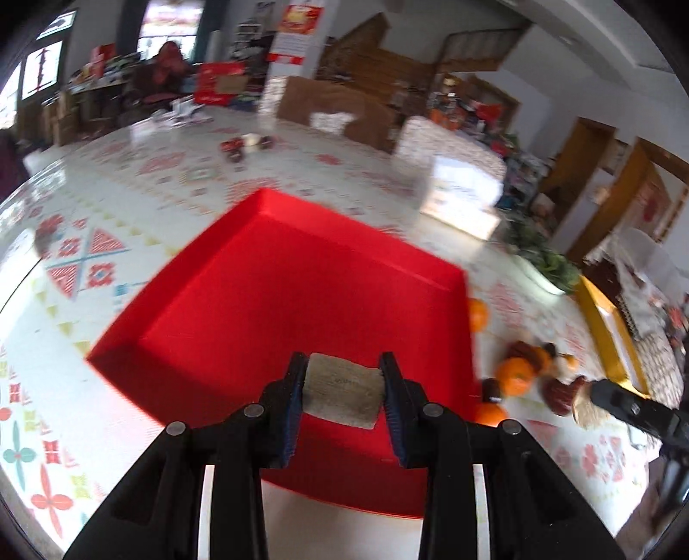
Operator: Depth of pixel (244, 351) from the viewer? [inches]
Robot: about 6.6 inches
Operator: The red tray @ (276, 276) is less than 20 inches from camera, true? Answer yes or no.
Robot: yes
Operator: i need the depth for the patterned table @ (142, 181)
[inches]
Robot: about 10.4 inches
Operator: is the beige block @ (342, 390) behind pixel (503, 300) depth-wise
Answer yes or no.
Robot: no
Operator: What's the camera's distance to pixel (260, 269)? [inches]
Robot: about 8.7 inches
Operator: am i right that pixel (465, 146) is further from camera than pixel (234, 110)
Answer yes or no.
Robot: yes
